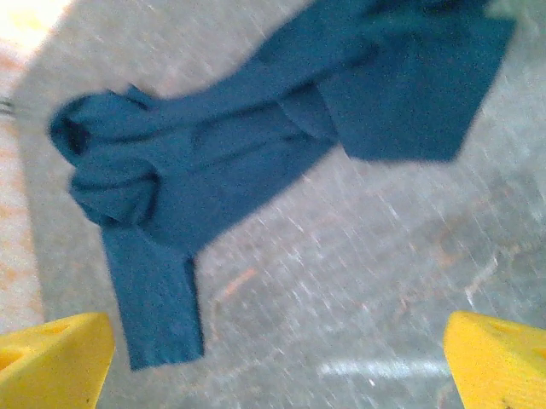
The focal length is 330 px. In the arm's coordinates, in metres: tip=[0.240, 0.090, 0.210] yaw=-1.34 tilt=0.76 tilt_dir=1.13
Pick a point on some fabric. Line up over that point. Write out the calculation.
Fabric: pixel (386, 78)
Going straight down, the gripper lands at: (432, 244)
Offset right in the picture ≈ -0.030 m
Offset up in the picture ≈ 0.130 m
Picture right, in the arm's axes = (cos(yaw), sin(yaw)) = (cos(-1.34), sin(-1.34)) = (0.229, -0.973)
Picture up, in the arm's axes = (-sin(yaw), cos(yaw)) = (0.973, 0.229)
Move = offset right · picture right + offset up · picture up = -0.030 · (0.229, -0.973) + 0.130 · (0.973, 0.229) = (0.120, 0.059) m
Goal = tip + move = (0.240, 0.090) + (0.120, 0.059) = (0.360, 0.149) m
Length of the move = √(0.120² + 0.059²) = 0.134 m
Lined up to begin with (within 0.02 m)? 0.134 ≥ 0.02, so no
